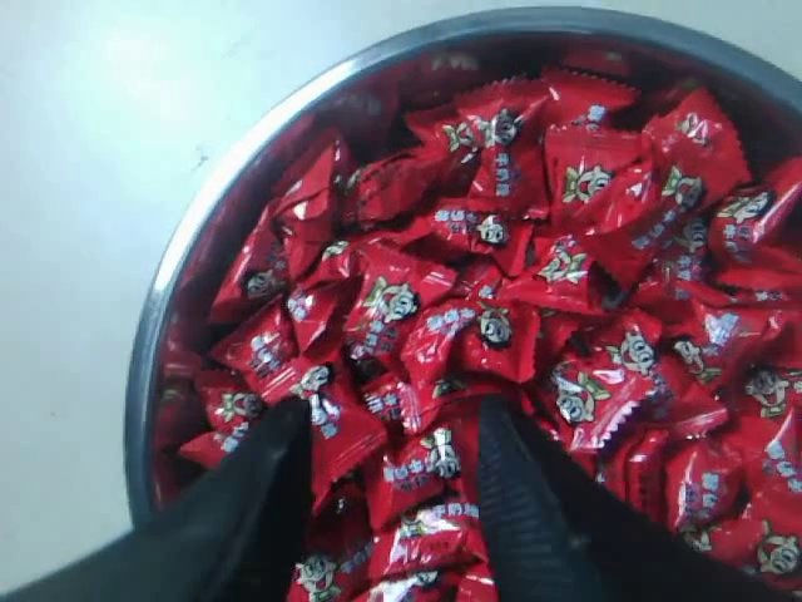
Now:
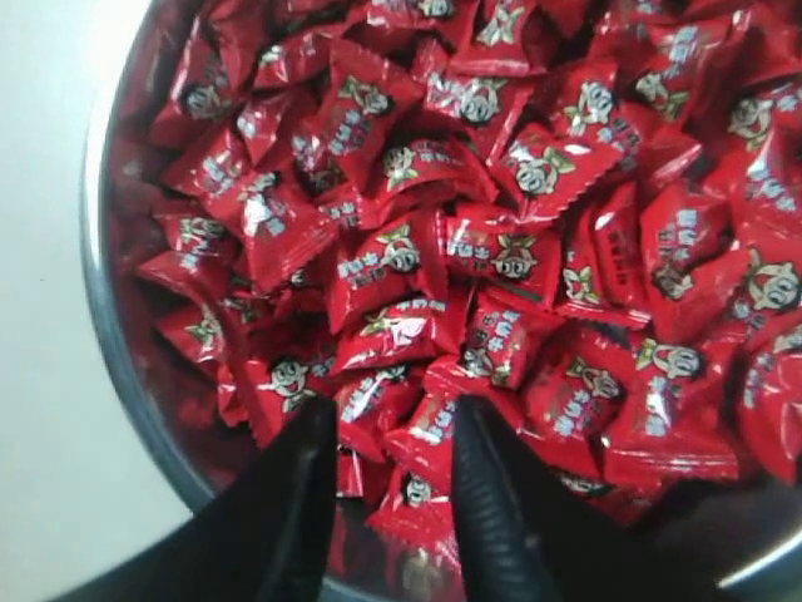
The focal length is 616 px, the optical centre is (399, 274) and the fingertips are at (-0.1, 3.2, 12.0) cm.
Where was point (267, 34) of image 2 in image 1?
[333, 233]
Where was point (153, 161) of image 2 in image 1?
[204, 333]
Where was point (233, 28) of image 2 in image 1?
[300, 222]
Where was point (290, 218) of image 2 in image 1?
[342, 422]
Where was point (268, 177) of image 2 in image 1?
[322, 374]
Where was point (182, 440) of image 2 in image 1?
out of view
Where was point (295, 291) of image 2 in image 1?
[335, 487]
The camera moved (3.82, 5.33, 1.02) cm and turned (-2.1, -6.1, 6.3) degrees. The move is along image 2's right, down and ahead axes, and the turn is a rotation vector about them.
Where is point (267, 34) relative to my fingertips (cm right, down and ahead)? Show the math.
Match in image 1: (333, 233)
Lens distortion: small
Corrected for the turn = (333, 233) rotated by (2.1, 6.1, -6.3) degrees = (393, 214)
Parallax in y = 214 - 34 = 180 px
Pixels from centre = 214 - 274 = -60 px
Depth = (focal length · move down - pixels from centre · move ahead) / parallax = (616 · 5.33 - (-60) · 1.02) / 180 = (3283.28 - (-61.2)) / 180 = 3344.48 / 180 = 18.6 cm
Right of the camera = (x - centre x) · depth / focal length = (267 - 399) · 18.6 / 616 = -4.0 cm
Down from the camera = (y - centre y) · depth / focal length = (34 - 274) · 18.6 / 616 = -7.2 cm
Offset = (right, down, depth) - fingertips = (-4.0, -7.2, 18.6) - (-0.1, 3.2, 12.0) = (-3.9, -10.4, 6.6) cm
Between the fingers? no
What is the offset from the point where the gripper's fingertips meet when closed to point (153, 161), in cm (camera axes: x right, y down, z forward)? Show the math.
Match in image 1: (204, 333)
Lens distortion: small
Corrected for the turn = (204, 333) rotated by (2.1, 6.1, -6.3) degrees = (281, 326)
Parallax in y = 326 - 161 = 165 px
Pixels from centre = 326 - 274 = 52 px
Depth = (focal length · move down - pixels from centre · move ahead) / parallax = (616 · 5.33 - 52 · 1.02) / 165 = (3283.28 - 53.04) / 165 = 3230.24 / 165 = 19.6 cm
Right of the camera = (x - centre x) · depth / focal length = (153 - 399) · 19.6 / 616 = -7.8 cm
Down from the camera = (y - centre y) · depth / focal length = (161 - 274) · 19.6 / 616 = -3.6 cm
Offset = (right, down, depth) - fingertips = (-7.8, -3.6, 19.6) - (-0.1, 3.2, 12.0) = (-7.7, -6.8, 7.6) cm
Between the fingers? no
